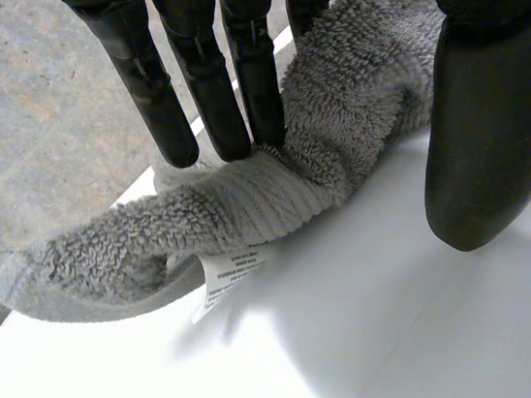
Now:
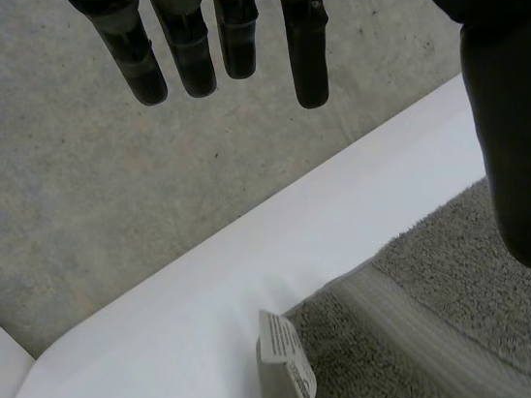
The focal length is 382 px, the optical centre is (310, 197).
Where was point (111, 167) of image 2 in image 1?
[13, 116]
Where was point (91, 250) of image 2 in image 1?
[22, 208]
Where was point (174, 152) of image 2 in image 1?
[79, 88]
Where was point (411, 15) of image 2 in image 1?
out of view
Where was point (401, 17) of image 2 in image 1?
out of view
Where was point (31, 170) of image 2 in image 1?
out of view
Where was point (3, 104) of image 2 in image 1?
out of view
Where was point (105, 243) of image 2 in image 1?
[35, 198]
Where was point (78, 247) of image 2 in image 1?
[7, 208]
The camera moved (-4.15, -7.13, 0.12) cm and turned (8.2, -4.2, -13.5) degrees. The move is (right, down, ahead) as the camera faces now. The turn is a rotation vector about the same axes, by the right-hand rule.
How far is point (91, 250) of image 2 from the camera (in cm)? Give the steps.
Match in image 1: (22, 208)
Lens distortion: small
Without the rotation = (22, 208) rotated by (-8.2, 4.2, 13.5) degrees = (62, 199)
Parallax in y = 199 − 250 = -51 px
Pixels from centre = 199 − 197 = 2 px
Depth = (focal length × move down − pixels from centre × move ahead) ÷ parallax = (382 × (-7.13) − 2 × 0.12) ÷ (-51) = (-2723.66 − 0.24) ÷ (-51) = -2723.9 ÷ (-51) = 53.4 cm
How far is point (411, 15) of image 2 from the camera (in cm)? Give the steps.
Match in image 1: out of view, so can't triangulate
Estimated depth ≈ 64.9 cm
